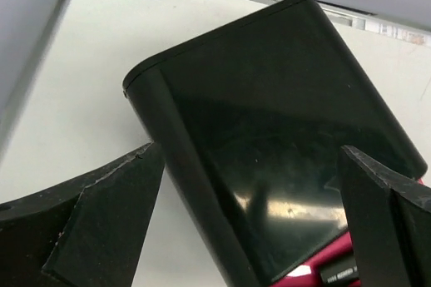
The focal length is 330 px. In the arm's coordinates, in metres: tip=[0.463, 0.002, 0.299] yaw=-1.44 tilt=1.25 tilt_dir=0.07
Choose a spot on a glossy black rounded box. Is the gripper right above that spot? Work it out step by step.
Glossy black rounded box: pixel (266, 121)
Where the gripper would land: (228, 183)
Offset right in the picture: about 0.027 m
Offset up in the picture: about 0.048 m
Picture right, in the arm's axes = (cos(yaw), sin(yaw)) = (cos(-1.44), sin(-1.44)) = (0.130, -0.991)
Picture up, in the arm's axes = (-sin(yaw), cos(yaw)) = (0.991, 0.130)
Move = offset right * picture right + offset up * picture up = 0.027 * (0.130, -0.991) + 0.048 * (0.991, 0.130) = (0.051, -0.021) m
Goal = tip + move = (0.463, 0.002) + (0.051, -0.021) = (0.514, -0.019) m
Length of the move = sqrt(0.051^2 + (-0.021)^2) = 0.055 m
Lined up (within 0.02 m)? 0.055 >= 0.02, so no
